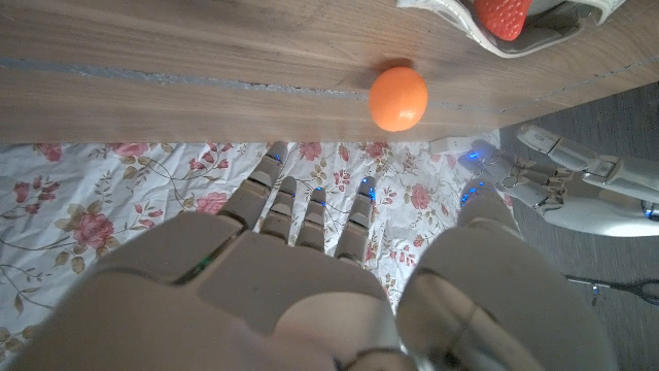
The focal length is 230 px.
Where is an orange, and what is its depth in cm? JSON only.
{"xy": [399, 89], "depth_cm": 27.4}
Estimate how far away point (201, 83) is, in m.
0.27
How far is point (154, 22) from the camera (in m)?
0.18
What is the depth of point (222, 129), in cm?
42.5
